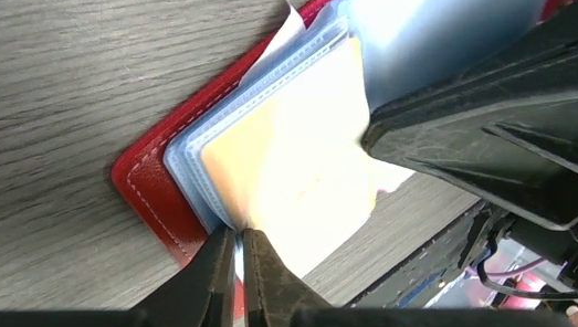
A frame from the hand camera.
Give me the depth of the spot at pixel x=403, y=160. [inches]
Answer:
6.3 in.
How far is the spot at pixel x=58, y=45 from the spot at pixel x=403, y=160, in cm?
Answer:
11.2 cm.
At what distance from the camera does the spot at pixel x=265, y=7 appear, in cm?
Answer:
12.1 cm.
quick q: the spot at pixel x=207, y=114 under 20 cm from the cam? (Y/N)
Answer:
Y.
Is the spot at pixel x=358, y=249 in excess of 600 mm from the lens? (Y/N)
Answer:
N.
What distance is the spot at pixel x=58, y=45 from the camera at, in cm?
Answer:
8.7 cm.
